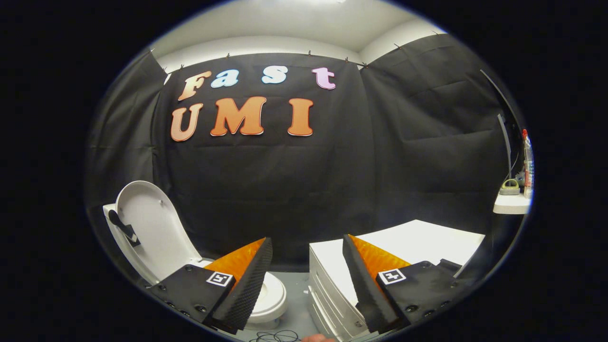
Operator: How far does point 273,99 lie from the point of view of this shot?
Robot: Maybe 1037 millimeters.
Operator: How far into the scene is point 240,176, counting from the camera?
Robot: 1059 millimeters, roughly.
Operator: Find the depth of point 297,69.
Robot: I'd say 1033 millimeters.
